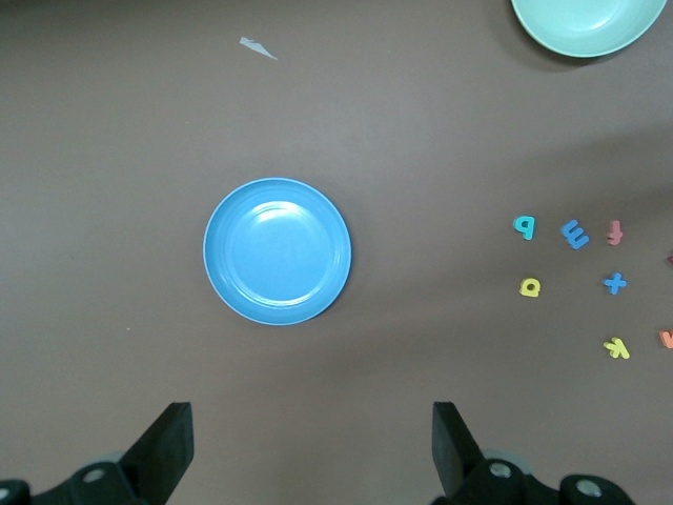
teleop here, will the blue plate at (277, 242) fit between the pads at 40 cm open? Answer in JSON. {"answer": true}
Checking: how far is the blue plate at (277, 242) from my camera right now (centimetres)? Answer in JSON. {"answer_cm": 56.1}
